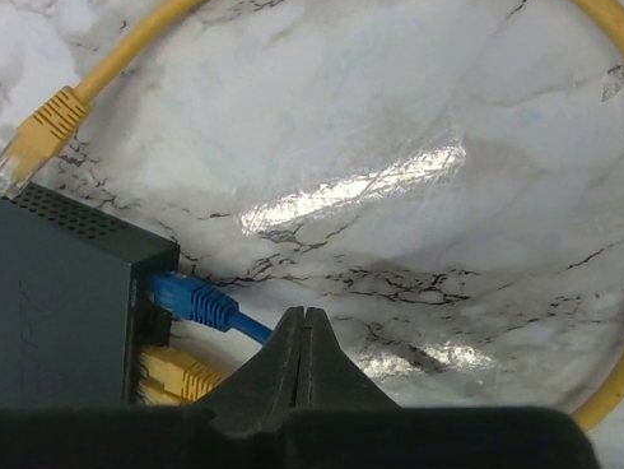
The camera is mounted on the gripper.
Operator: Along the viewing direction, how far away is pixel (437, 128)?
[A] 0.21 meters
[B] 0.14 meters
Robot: [B]
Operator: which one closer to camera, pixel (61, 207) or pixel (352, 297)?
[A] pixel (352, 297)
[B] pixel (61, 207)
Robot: [A]
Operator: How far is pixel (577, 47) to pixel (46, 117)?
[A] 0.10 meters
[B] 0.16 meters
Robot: [B]
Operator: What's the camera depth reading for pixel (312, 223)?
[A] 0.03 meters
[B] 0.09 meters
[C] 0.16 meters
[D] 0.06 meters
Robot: [C]
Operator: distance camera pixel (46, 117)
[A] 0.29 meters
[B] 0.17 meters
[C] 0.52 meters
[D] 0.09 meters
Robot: [B]
